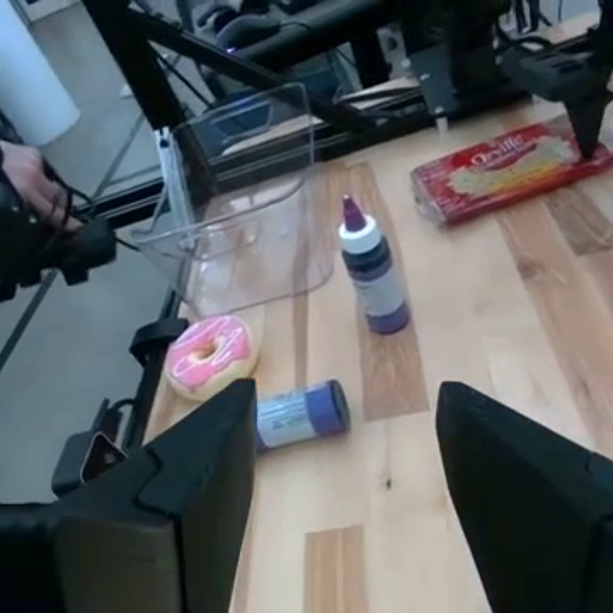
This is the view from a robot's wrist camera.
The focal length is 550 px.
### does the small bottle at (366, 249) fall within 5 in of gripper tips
no

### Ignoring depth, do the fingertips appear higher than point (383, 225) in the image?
no

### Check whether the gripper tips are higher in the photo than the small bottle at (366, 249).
no

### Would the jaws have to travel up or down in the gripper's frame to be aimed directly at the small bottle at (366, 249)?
down

